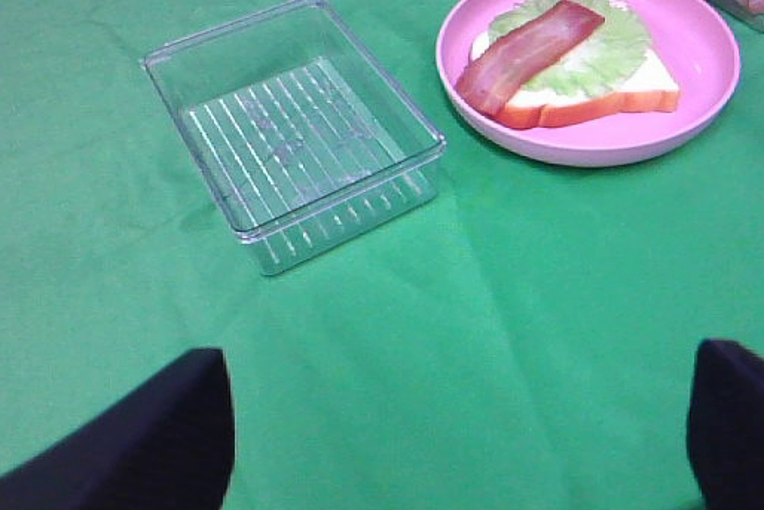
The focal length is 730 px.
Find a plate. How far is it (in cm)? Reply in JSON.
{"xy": [693, 40], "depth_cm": 54.6}
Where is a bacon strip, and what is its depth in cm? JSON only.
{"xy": [538, 42], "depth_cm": 52.2}
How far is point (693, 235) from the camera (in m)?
0.447
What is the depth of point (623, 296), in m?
0.421
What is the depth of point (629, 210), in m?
0.462
